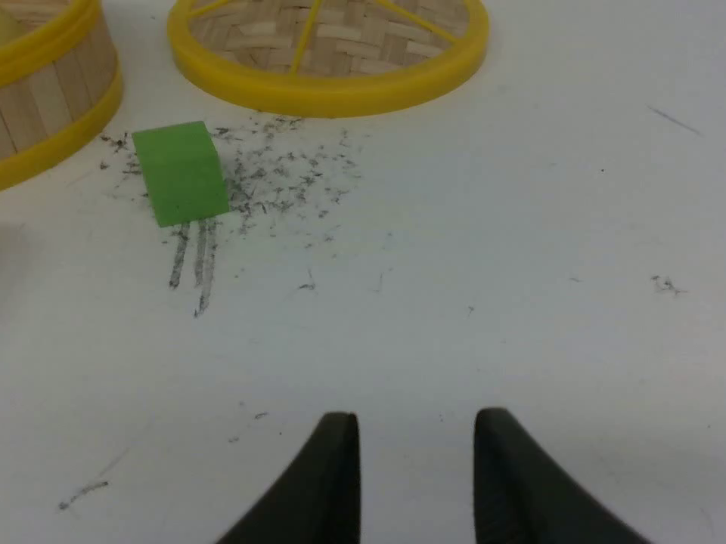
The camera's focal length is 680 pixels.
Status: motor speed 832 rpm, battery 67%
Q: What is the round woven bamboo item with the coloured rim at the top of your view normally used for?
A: covering a steamer while steaming food
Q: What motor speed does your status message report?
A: 832 rpm
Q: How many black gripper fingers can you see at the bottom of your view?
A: There are two gripper fingers.
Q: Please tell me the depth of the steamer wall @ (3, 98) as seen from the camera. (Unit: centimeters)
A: About 32.8 centimetres.
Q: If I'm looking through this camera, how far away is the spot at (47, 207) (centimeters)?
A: About 32.8 centimetres.
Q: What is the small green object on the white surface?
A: a block
